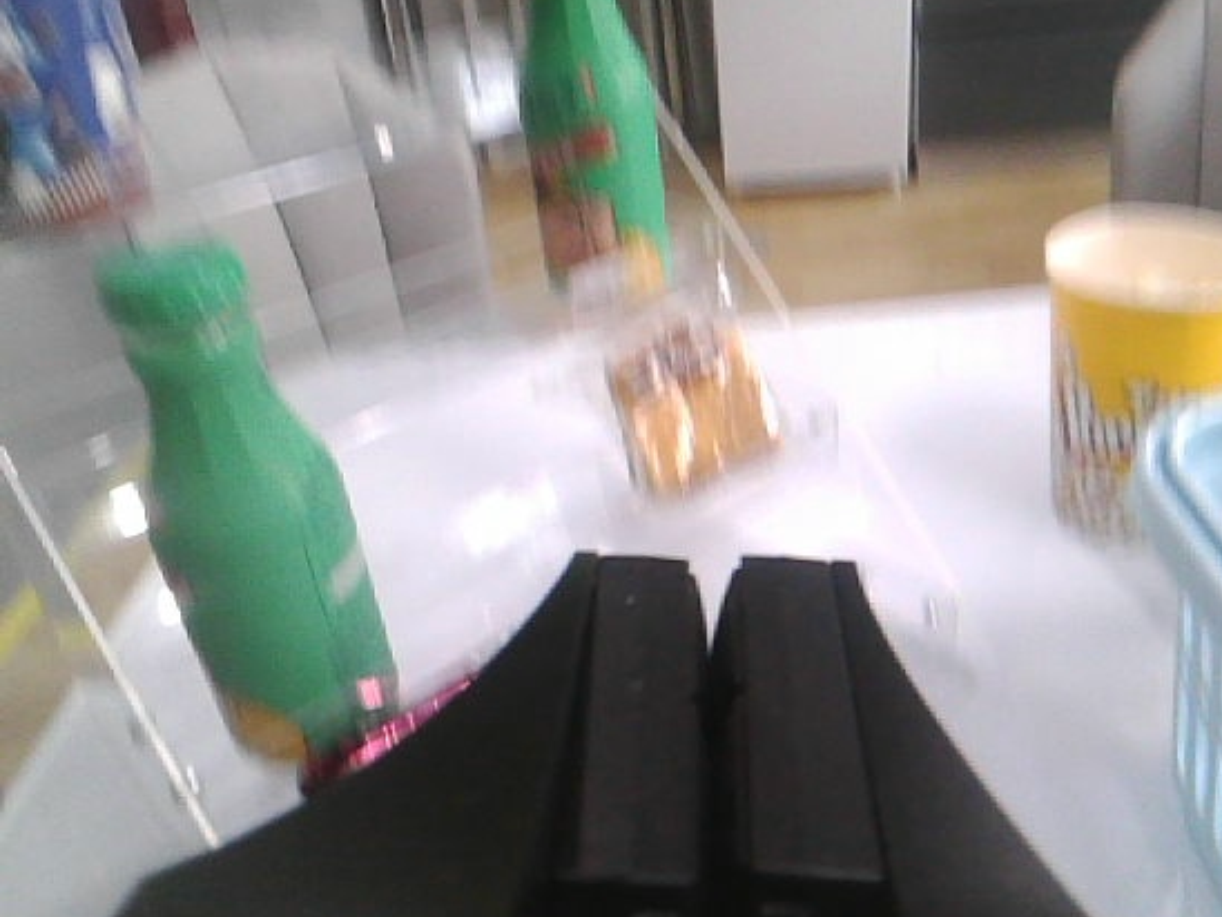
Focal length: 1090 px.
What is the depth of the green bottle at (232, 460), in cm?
39.4
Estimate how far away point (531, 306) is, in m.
0.50
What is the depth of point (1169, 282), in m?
0.62
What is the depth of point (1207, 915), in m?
0.45
